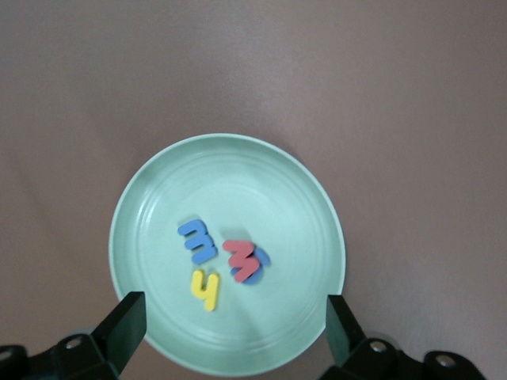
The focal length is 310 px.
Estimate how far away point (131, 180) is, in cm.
25.9
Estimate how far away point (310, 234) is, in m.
0.256
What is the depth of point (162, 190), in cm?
27.6
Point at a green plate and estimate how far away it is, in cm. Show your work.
Location: (236, 182)
Edge pixels: (162, 151), (295, 357)
Span in pixels = sqrt((295 - 162)**2 + (357 - 151)**2) = 245 px
Physical span ~ 19.8 cm
Depth = focal length * physical span / span in pixels = 310 * 19.8 / 245 = 25.1 cm
